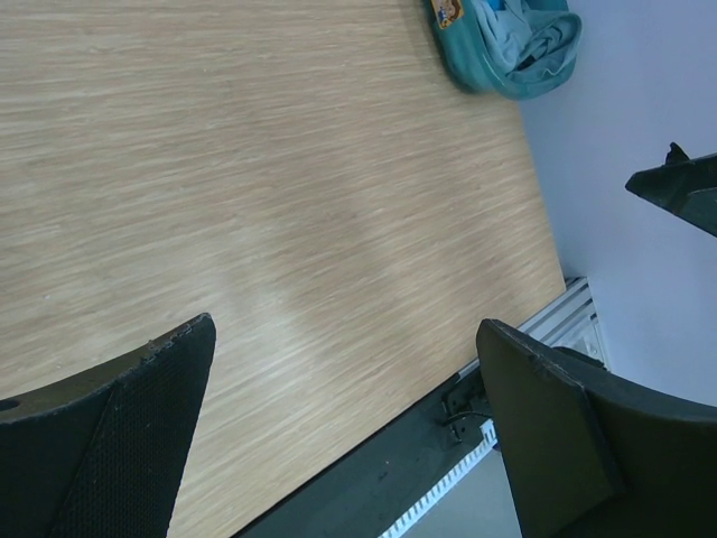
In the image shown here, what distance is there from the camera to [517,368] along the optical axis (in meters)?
0.12

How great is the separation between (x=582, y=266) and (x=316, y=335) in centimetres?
56.6

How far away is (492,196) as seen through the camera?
0.67 meters

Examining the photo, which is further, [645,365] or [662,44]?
[645,365]

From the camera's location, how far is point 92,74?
0.37 m

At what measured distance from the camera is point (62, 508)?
0.230ft

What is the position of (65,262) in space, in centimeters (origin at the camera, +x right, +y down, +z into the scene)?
(-23.9, -0.7, 35.4)

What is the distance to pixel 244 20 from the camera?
45.7 cm

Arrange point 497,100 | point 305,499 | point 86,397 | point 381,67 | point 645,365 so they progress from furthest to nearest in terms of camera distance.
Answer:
point 645,365 > point 497,100 > point 381,67 > point 305,499 > point 86,397

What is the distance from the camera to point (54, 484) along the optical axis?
6.8 cm

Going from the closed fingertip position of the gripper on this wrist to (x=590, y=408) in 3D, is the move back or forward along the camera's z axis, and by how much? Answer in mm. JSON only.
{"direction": "back", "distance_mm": 69}

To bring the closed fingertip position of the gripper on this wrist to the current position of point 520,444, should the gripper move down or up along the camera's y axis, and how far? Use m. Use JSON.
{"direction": "down", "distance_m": 0.027}

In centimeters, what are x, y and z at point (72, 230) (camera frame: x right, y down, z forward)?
(-23.6, -3.4, 35.8)

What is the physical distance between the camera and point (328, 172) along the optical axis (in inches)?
19.85

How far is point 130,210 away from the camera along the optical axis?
1.259 ft

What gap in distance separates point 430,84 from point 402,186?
163mm

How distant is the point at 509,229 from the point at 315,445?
1.432ft

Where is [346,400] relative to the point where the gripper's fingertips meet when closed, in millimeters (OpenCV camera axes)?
(-11, 128, 348)

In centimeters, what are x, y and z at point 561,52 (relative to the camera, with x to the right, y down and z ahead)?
(30.2, -32.8, 65.1)

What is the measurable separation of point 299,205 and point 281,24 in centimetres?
20.3

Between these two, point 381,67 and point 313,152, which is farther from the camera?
point 381,67

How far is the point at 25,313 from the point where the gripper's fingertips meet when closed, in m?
0.32

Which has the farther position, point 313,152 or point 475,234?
point 475,234

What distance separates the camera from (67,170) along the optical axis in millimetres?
359

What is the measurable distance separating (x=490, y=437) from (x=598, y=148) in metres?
0.49

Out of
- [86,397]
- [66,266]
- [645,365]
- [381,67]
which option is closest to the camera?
[86,397]

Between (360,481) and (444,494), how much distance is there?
13.9cm
